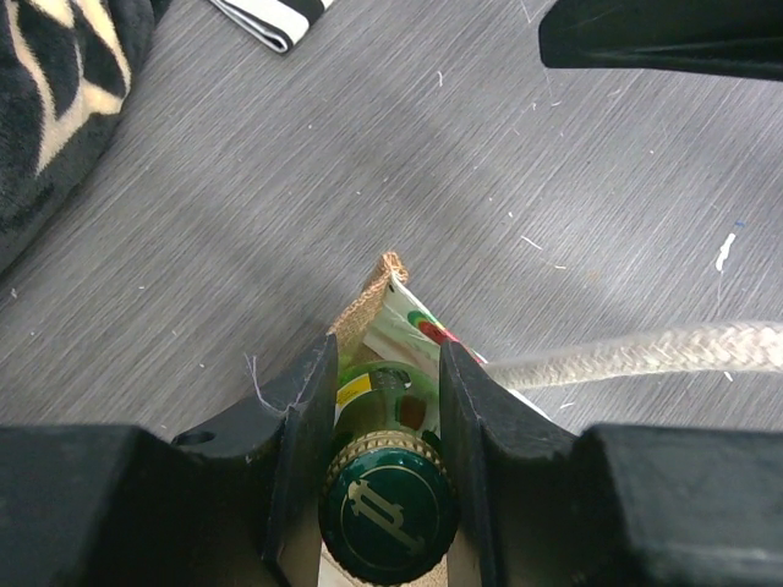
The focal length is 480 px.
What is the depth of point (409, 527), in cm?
9.8
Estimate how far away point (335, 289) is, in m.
0.32
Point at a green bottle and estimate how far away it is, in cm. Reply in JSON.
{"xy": [387, 498], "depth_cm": 9.9}
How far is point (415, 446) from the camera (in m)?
0.10
